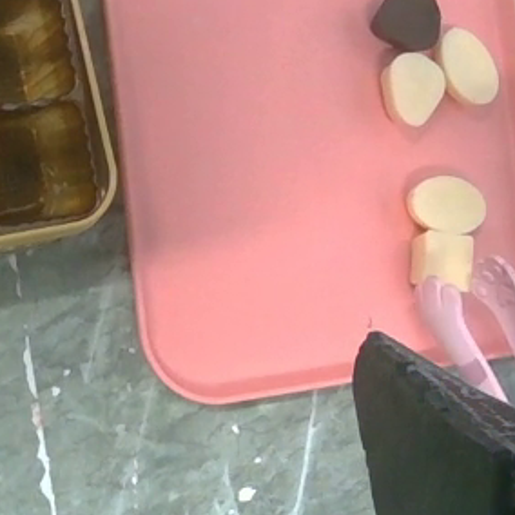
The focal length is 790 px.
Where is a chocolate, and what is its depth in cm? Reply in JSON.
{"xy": [407, 22], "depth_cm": 37.3}
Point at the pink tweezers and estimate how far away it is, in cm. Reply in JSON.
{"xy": [497, 285], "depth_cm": 39.1}
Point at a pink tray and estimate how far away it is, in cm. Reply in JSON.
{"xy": [272, 167], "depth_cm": 36.0}
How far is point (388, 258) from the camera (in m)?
0.375
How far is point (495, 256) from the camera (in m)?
0.394
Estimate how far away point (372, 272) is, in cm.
37.2
